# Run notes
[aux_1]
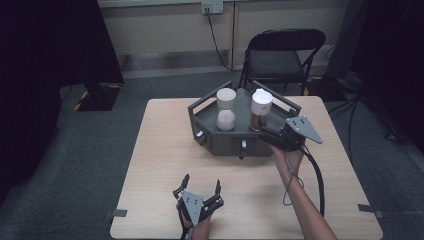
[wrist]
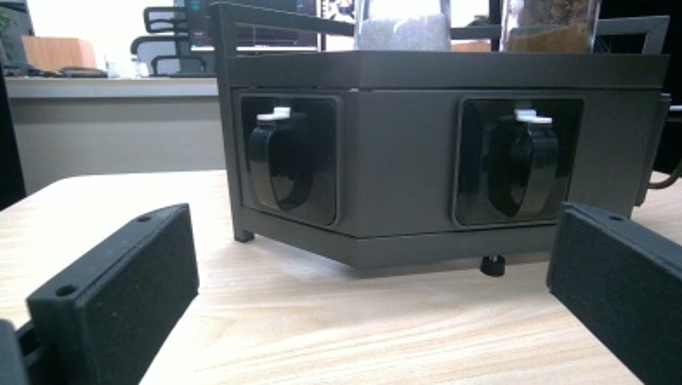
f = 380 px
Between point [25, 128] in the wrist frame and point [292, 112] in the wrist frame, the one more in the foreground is point [292, 112] in the wrist frame.
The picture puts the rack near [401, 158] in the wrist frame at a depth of 18 cm.
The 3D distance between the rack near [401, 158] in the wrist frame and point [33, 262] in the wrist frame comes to 22 cm.
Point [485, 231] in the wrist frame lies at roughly 20 cm from the camera.
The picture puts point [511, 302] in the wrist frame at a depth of 18 cm.
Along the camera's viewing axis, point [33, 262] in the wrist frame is 22 cm out.
